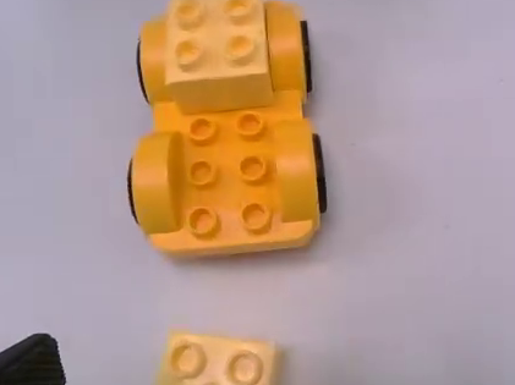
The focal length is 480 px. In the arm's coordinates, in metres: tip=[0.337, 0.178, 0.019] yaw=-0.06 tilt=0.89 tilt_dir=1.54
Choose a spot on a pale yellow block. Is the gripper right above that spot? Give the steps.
Pale yellow block: at (218, 48)
Where the gripper would land: (299, 375)
Offset right in the picture ≈ -0.023 m
Offset up in the picture ≈ 0.091 m
Picture right, in the arm's axes = (cos(yaw), sin(yaw)) = (cos(-0.06), sin(-0.06)) = (0.998, -0.060)
Picture up, in the arm's axes = (-sin(yaw), cos(yaw)) = (0.060, 0.998)
Move = offset right × picture right + offset up × picture up = -0.023 × (0.998, -0.060) + 0.091 × (0.060, 0.998) = (-0.017, 0.092) m
Goal = tip + move = (0.337, 0.178) + (-0.017, 0.092) = (0.320, 0.270) m
Length of the move = √((-0.017)² + 0.092²) = 0.094 m
Lined up (within 0.02 m)? 0.094 ≥ 0.02, so no
